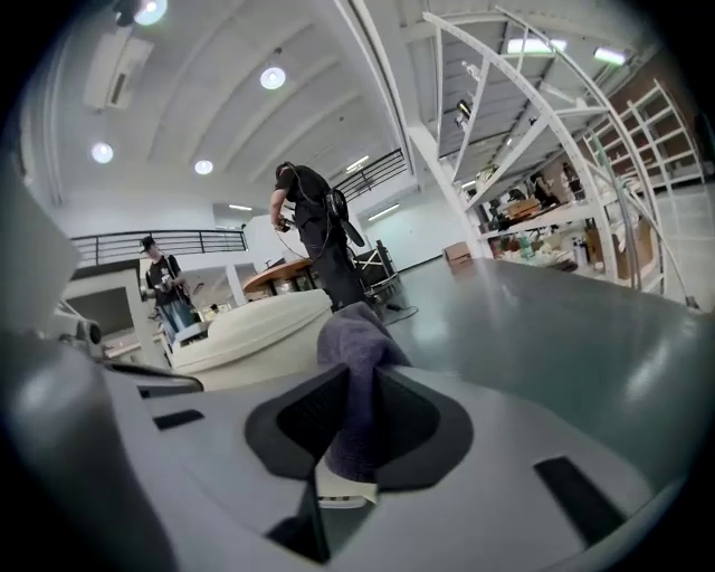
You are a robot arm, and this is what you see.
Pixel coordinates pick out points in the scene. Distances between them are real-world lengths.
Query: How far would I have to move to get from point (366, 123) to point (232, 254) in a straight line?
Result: 653.2 cm
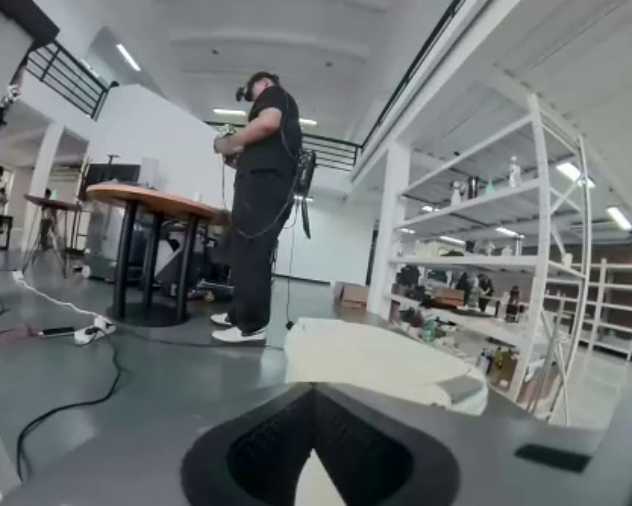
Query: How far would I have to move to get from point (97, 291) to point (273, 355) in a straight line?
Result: 166.4 cm
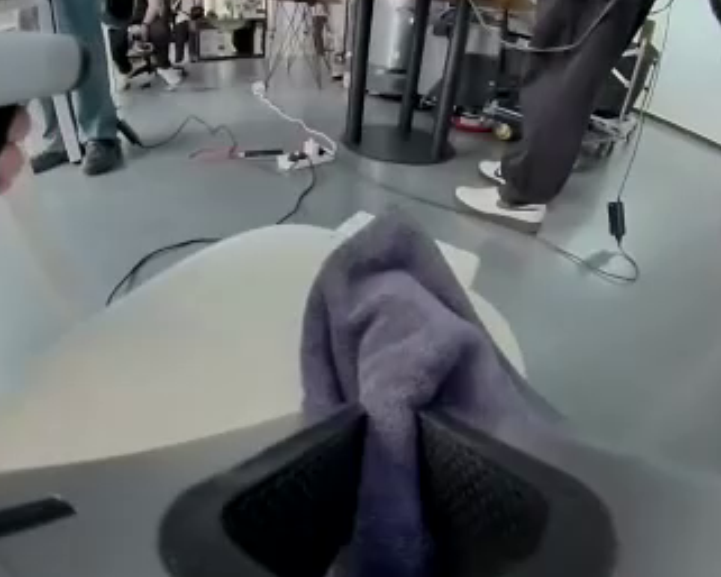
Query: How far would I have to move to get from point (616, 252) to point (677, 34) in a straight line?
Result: 473.2 cm
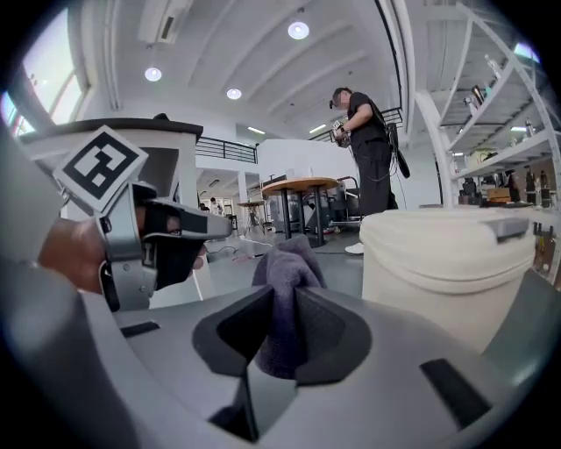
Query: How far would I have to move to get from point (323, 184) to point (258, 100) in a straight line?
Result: 643.7 cm
